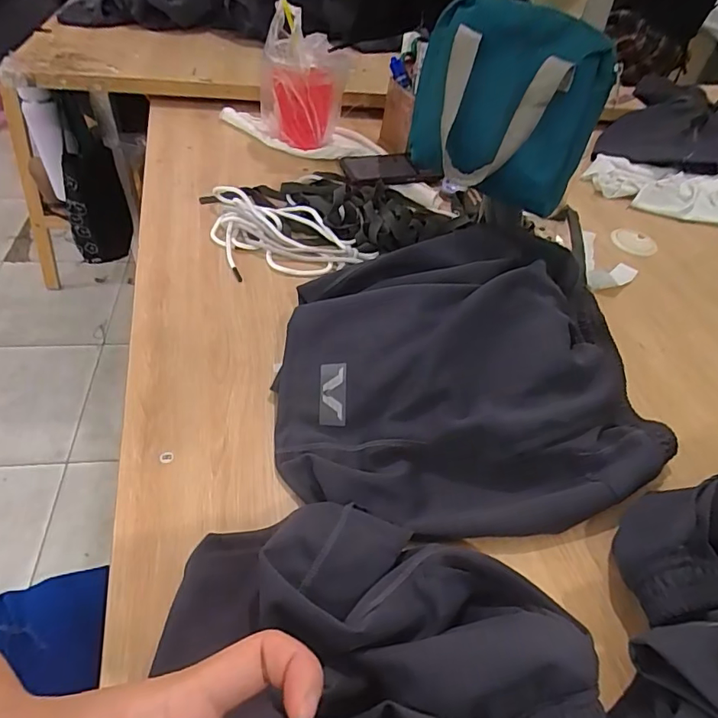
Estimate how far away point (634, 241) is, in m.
0.743
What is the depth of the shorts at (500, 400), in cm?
47.9
